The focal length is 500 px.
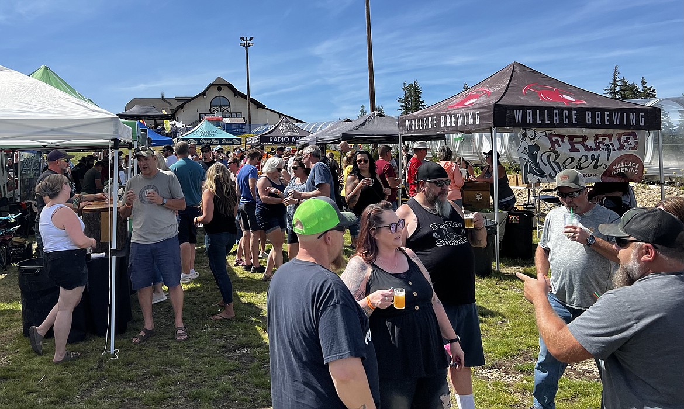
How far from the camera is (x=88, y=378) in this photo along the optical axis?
429 centimetres

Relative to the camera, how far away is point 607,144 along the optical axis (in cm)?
769

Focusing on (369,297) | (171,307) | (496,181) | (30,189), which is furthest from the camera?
(30,189)

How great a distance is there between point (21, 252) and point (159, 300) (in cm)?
395

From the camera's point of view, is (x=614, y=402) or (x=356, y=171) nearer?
(x=614, y=402)

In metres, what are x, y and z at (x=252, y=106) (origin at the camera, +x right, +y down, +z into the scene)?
(-11.62, -12.68, 64.75)

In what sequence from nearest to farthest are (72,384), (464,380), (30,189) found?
1. (464,380)
2. (72,384)
3. (30,189)

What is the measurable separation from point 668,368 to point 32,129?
4.94 metres

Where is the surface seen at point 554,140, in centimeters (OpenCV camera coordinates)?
(316, -95, 745)

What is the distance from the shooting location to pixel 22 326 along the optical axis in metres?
5.46

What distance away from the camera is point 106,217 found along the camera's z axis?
529 cm

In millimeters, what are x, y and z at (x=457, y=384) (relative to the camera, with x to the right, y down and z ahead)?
(723, 1126, 3131)

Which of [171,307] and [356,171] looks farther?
[356,171]

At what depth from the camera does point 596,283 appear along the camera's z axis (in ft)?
10.6

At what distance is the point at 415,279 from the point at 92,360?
354 cm

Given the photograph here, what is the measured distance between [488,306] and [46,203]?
4799 millimetres

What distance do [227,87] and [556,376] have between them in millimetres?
66127

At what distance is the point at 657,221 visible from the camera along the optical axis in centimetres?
191

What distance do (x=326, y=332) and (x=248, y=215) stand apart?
5.93m

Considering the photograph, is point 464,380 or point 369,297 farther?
point 464,380

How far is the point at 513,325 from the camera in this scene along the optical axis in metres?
5.37

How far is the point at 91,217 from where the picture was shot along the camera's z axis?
5.33 meters

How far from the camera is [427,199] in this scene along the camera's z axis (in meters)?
3.37
